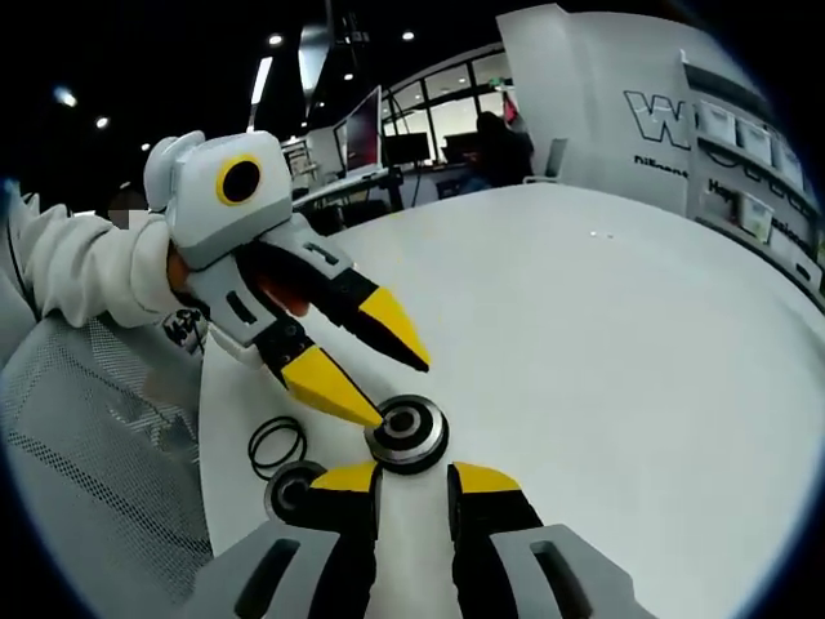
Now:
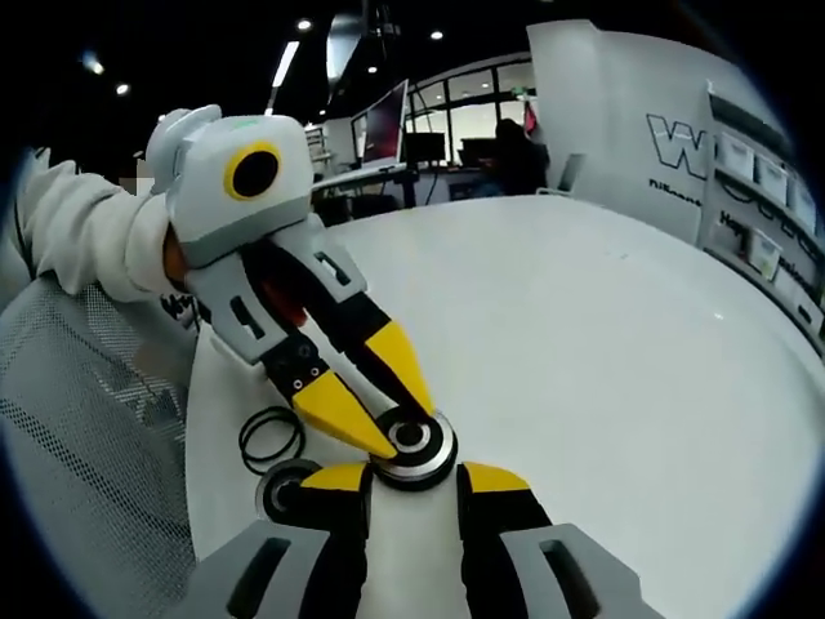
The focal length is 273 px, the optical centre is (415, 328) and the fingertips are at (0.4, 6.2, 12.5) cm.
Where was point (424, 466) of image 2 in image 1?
[417, 448]
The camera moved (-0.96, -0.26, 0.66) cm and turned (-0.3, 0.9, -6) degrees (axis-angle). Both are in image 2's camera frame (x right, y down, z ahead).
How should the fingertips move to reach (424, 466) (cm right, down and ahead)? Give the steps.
Match in image 1: (417, 448)
Lens distortion: small
Without the rotation = (417, 448) rotated by (0.3, -0.9, 6) degrees = (400, 446)
Shift in x = 400 − 424 = -24 px
Pixels from centre = 400 − 415 = -15 px
Depth = (focal length × move right − pixels from centre × move ahead) ÷ shift = (273 × (-0.96) − (-15) × 0.66) ÷ (-24) = (-262.08 − (-9.9)) ÷ (-24) = -252.18 ÷ (-24) = 10.5 cm
Right of the camera ≈ 0.4 cm
Down from the camera ≈ 5.8 cm
From the fingertips = (right, down, depth) − fingertips = (0.4, 5.8, 10.5) − (0.4, 6.2, 12.5) = (0.0, -0.4, -2.0) cm
If I closed now, would that point be between the fingertips? yes
